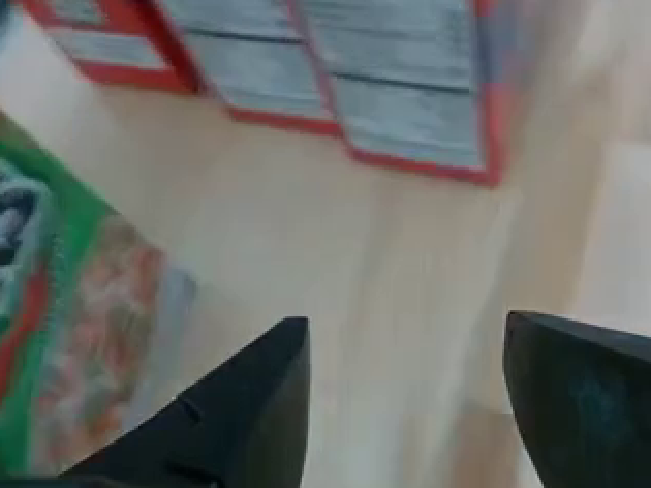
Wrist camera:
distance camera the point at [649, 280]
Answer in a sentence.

The depth is 31.0cm.

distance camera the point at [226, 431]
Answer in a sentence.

The depth is 6.7cm.

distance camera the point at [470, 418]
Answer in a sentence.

The depth is 30.3cm.

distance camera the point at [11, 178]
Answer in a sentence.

The depth is 13.4cm.

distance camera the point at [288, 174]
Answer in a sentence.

The depth is 19.8cm.

